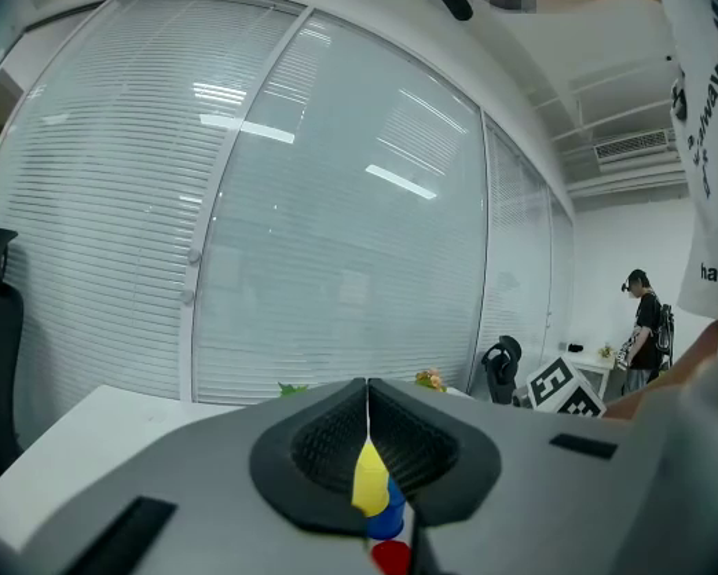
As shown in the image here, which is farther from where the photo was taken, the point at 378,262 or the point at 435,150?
the point at 435,150

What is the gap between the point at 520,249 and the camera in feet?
3.431

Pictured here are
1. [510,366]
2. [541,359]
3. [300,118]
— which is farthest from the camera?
[541,359]

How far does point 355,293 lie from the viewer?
62.0cm

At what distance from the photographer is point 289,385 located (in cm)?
47.4

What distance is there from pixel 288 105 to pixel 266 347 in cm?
72.4

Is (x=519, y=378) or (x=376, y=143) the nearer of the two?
(x=376, y=143)

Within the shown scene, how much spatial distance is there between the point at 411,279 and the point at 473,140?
2.828 feet

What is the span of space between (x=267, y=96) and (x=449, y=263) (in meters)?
0.862

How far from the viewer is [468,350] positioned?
0.855m

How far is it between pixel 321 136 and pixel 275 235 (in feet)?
1.132

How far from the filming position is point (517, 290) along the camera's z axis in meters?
1.034

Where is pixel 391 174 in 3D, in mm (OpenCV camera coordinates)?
(111, -392, 653)

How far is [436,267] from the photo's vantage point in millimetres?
748

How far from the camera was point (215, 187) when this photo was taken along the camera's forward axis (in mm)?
429

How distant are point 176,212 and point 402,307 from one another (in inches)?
28.06

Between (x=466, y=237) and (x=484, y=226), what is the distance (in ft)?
0.528

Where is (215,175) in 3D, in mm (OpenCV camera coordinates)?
(-368, -282, 426)

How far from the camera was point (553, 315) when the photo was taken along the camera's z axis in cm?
138.9

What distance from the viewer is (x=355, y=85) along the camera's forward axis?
581 mm

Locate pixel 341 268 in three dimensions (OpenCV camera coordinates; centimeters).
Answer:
(-5.0, -5.4, 60.0)

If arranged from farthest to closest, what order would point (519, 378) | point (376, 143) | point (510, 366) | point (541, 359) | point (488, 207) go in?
point (541, 359) → point (519, 378) → point (488, 207) → point (510, 366) → point (376, 143)
